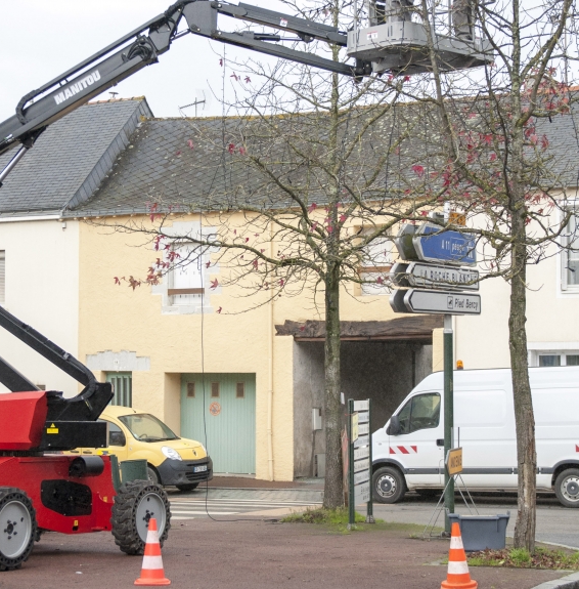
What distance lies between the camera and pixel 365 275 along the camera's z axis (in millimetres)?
26521

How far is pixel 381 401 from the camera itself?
31.0 meters

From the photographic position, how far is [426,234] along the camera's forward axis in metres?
13.4

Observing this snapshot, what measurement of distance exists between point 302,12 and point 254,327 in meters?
12.9

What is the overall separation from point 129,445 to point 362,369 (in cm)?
846

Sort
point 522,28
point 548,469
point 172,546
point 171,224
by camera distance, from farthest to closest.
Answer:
point 171,224
point 548,469
point 172,546
point 522,28

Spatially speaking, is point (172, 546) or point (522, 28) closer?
point (522, 28)

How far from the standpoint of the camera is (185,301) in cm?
2914

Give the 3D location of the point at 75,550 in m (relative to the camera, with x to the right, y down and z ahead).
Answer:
(-2.35, 2.80, 14.21)

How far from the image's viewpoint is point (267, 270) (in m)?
18.0

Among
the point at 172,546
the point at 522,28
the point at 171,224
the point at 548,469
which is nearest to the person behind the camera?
the point at 522,28

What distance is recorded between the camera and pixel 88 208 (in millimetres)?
29733

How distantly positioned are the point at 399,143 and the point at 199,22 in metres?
4.86

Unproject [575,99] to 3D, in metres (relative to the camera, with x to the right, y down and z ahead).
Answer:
(2.71, -1.85, 12.37)

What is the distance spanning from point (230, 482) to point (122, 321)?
4611mm

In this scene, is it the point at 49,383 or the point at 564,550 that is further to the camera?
the point at 49,383

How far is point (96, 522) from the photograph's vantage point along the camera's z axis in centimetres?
1334

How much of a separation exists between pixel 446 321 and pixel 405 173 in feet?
27.0

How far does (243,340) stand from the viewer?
2856cm

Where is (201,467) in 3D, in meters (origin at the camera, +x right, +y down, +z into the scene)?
(-1.65, 3.22, 24.24)

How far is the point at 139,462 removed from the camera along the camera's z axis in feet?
46.4

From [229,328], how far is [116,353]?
2906 mm

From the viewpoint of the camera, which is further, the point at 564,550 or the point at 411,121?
the point at 411,121
